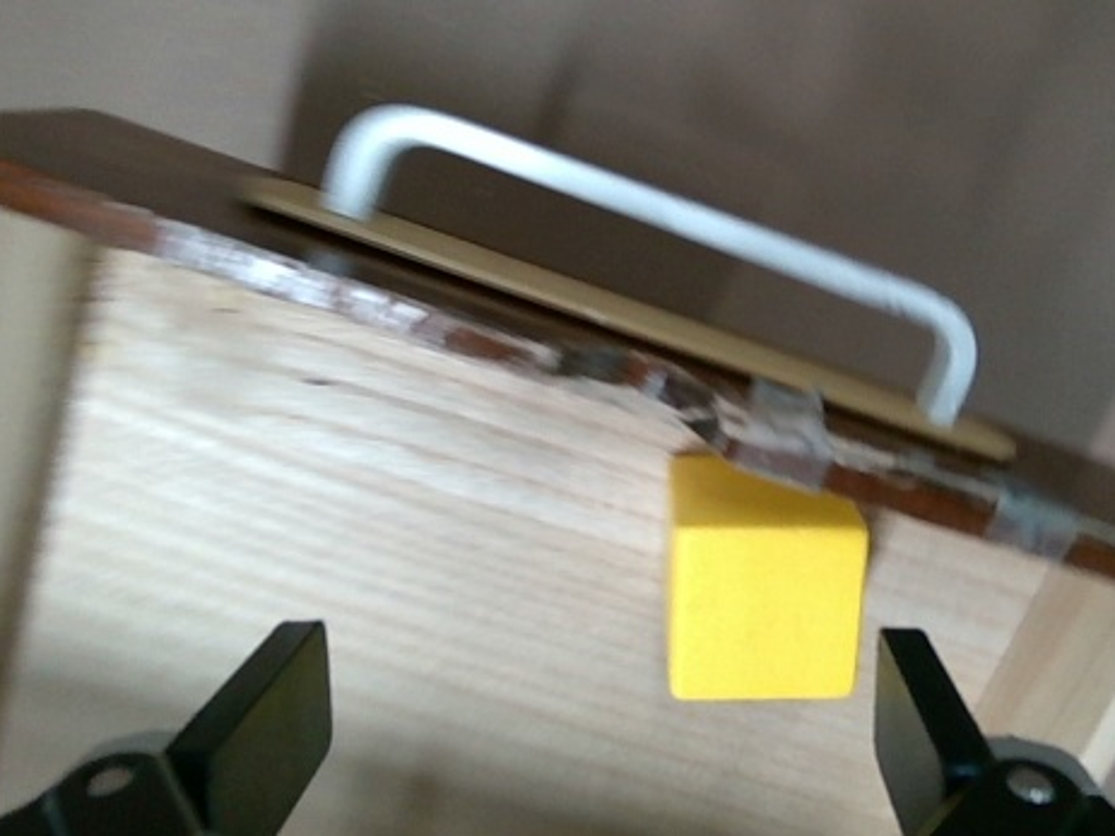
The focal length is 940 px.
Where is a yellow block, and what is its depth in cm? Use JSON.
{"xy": [767, 572], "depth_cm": 24.3}
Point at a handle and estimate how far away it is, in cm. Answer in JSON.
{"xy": [391, 128], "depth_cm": 21.6}
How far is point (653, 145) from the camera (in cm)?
35.9
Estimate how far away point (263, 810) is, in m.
0.126
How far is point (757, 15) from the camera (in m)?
0.344
